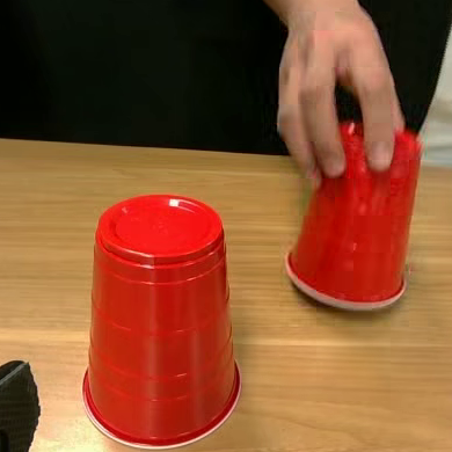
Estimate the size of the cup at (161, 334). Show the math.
Physical size ~ 13.6 cm
Edge pixels: (161, 195), (161, 447)
Apparent size = 447 - 195 = 252 px
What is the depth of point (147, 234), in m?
0.214
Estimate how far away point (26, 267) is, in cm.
36.5
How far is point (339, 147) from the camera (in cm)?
29.4
